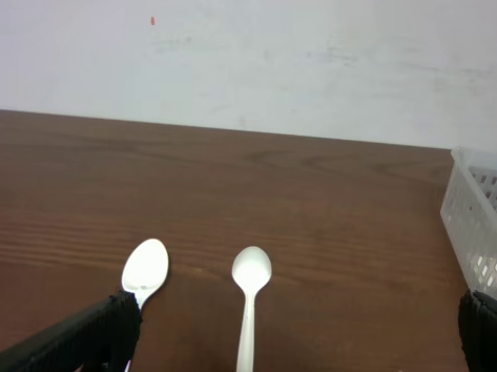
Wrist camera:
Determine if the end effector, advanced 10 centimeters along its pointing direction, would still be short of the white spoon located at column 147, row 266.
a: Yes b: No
a
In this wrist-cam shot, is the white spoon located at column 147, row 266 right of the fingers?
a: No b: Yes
a
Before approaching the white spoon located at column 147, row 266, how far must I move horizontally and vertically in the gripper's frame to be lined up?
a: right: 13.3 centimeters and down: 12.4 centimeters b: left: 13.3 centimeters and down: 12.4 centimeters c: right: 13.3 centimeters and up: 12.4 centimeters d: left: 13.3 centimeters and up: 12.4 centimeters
b
